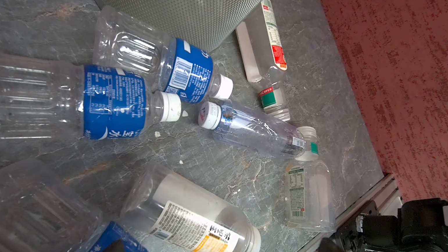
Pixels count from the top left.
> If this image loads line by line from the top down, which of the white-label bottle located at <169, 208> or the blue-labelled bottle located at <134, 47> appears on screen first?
the blue-labelled bottle
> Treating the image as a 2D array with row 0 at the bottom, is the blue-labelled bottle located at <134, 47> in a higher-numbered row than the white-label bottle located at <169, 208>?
yes
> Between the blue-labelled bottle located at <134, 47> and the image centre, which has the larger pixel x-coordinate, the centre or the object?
the centre
